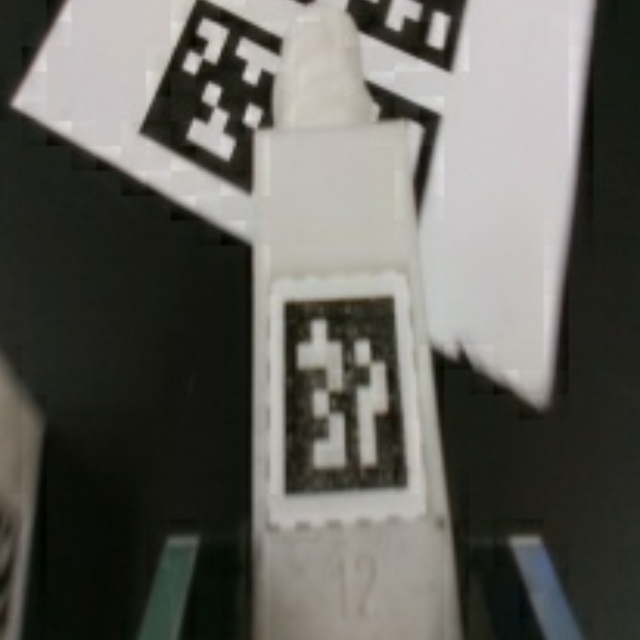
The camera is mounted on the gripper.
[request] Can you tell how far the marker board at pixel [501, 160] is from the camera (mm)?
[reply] 185 millimeters
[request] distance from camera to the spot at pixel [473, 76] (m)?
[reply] 0.197 meters
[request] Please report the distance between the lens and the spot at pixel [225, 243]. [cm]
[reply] 17.6 centimeters
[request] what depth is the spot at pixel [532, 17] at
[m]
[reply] 0.207 meters
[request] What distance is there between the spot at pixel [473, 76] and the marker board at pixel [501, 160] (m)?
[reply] 0.025 meters
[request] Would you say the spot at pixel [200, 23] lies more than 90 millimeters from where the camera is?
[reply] Yep
